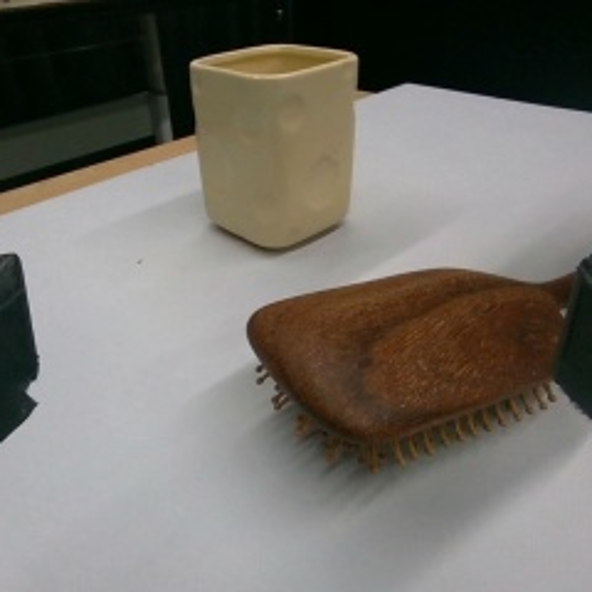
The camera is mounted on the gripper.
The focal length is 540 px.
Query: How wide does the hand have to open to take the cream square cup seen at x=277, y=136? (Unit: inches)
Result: 3.8 in
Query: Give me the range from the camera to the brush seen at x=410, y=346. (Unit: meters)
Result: 0.204 m
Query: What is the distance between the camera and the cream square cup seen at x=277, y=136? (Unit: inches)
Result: 11.6 in
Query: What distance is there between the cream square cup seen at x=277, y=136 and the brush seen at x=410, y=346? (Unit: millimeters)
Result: 149 mm
